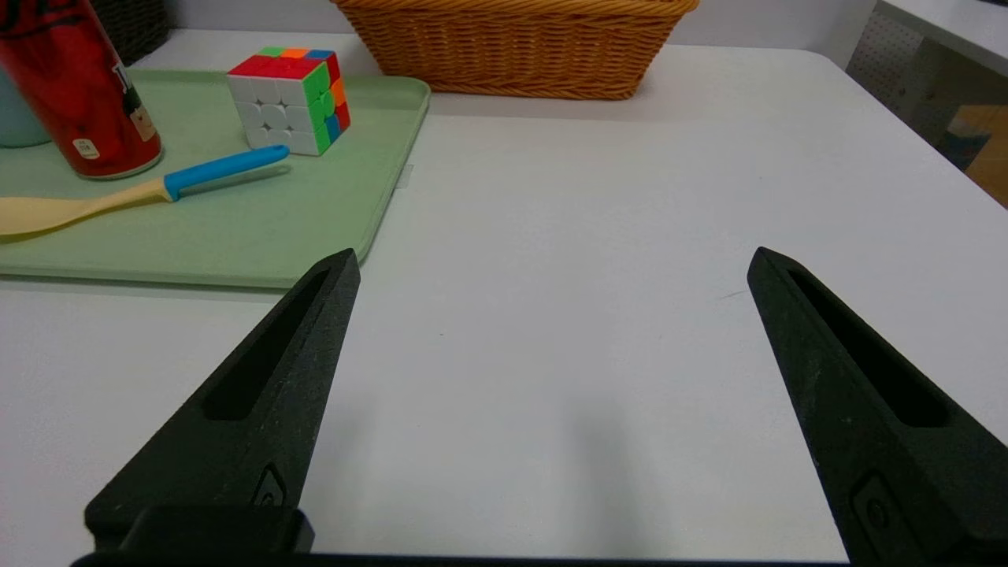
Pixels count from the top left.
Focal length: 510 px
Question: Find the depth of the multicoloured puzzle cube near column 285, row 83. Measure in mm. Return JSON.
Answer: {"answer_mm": 331}

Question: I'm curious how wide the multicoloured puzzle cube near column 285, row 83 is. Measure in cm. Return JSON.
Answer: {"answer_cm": 7}

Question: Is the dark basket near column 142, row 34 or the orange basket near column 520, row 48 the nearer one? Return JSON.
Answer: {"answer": "orange basket"}

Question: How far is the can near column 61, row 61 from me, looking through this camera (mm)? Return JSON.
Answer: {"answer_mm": 290}

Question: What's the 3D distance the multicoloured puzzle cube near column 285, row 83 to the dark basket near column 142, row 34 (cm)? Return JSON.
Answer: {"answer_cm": 32}

